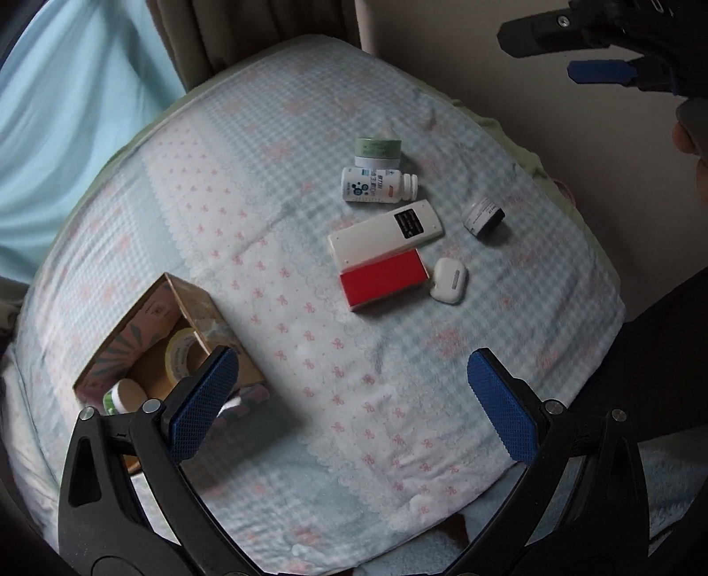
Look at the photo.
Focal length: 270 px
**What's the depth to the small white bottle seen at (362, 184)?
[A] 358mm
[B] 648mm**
A

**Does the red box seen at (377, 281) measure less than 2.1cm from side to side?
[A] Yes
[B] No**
B

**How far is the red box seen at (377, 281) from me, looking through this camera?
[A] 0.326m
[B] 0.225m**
A

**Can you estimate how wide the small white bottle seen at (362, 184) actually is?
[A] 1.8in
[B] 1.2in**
A

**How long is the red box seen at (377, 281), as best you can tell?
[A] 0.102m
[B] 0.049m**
A

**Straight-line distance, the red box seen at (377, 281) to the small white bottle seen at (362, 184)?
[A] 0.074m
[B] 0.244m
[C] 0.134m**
C

